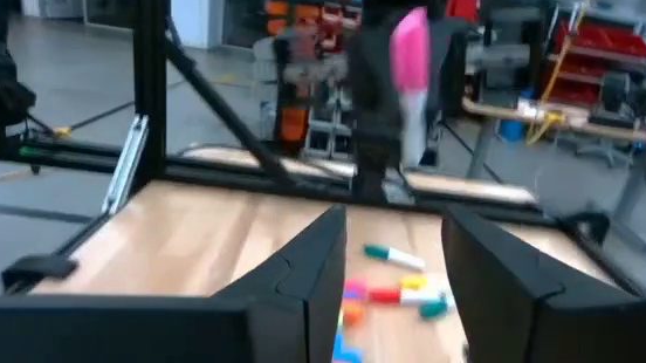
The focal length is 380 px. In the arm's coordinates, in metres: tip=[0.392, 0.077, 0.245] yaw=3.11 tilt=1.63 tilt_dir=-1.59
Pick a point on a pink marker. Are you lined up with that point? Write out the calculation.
Pink marker: pixel (410, 53)
Going straight down, the gripper lands: below the image
Gap right in the image: about 0.009 m
Gap up in the image: about 0.076 m
Image right, in the arm's axes = (cos(yaw), sin(yaw)) = (cos(3.11), sin(3.11)) = (-1.000, 0.032)
Image up, in the arm's axes = (-sin(yaw), cos(yaw)) = (-0.032, -1.000)
Move = gap right * image right + gap up * image up = 0.009 * (-1.000, 0.032) + 0.076 * (-0.032, -1.000) = (-0.011, -0.076) m
New position = tip + move = (0.392, 0.077) + (-0.011, -0.076) = (0.381, 0.001) m
Length of the move = sqrt((-0.011)^2 + (-0.076)^2) = 0.077 m
Lined up (within 0.02 m)? 0.077 >= 0.02, so no
